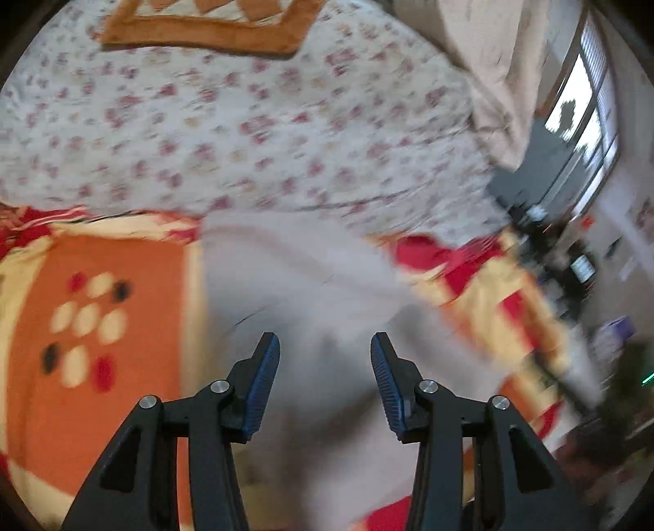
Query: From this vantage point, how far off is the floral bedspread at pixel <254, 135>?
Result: 0.366 metres
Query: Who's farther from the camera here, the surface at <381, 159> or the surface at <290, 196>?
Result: the surface at <381, 159>
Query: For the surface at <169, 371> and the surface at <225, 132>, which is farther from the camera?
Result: the surface at <225, 132>
